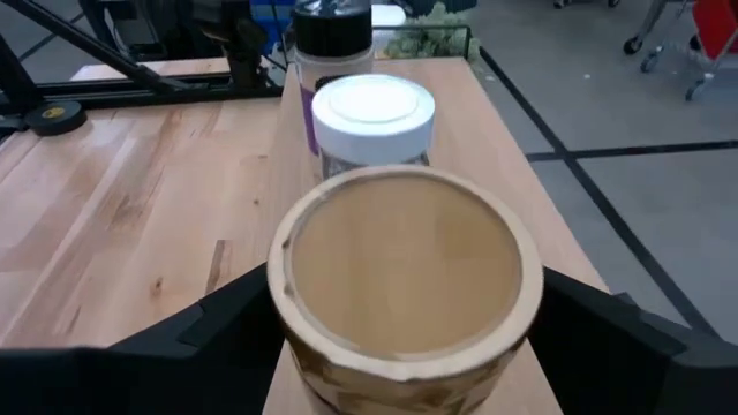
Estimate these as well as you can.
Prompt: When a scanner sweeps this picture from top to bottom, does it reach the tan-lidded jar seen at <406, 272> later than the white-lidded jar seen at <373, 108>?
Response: Yes.

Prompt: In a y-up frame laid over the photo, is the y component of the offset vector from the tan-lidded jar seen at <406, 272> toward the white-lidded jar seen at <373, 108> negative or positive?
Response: Positive.

